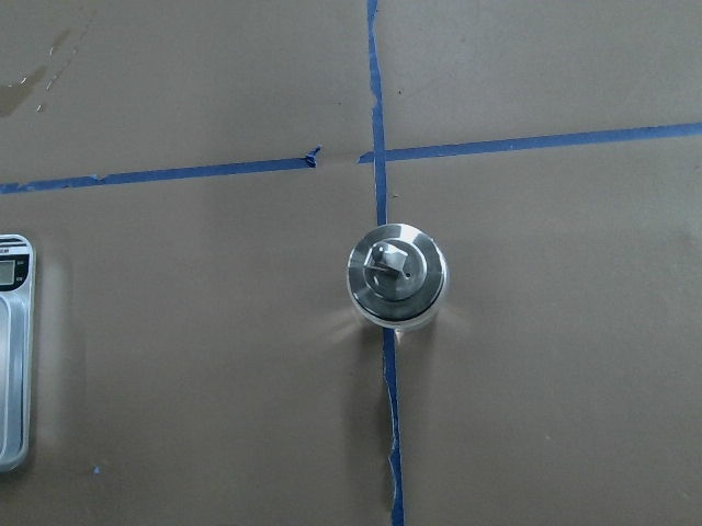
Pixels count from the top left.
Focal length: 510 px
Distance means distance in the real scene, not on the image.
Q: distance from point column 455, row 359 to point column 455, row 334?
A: 21 mm
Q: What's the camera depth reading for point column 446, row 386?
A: 419 mm
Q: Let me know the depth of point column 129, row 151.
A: 477 mm
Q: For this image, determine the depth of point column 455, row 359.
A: 421 mm
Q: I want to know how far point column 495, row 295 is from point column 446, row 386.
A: 86 mm
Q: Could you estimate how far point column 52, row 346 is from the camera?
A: 460 mm
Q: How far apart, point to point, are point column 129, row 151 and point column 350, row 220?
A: 221 mm
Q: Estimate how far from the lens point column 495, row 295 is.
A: 424 mm
